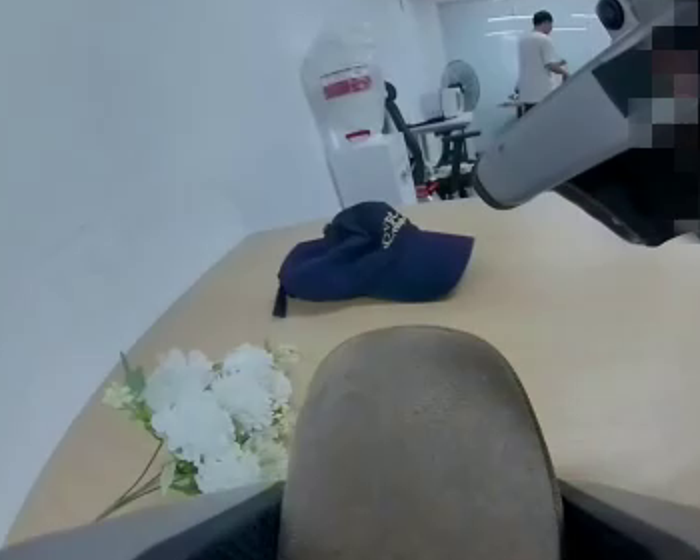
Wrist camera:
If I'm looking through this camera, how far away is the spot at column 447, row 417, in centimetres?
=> 6.8 cm
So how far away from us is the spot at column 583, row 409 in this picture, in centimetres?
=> 18.2 cm
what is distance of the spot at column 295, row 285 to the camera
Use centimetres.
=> 45.5 cm
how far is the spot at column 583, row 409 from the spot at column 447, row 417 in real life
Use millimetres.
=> 208 mm
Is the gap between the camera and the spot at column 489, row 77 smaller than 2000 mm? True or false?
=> false
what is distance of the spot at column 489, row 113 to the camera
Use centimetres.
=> 462.0 cm
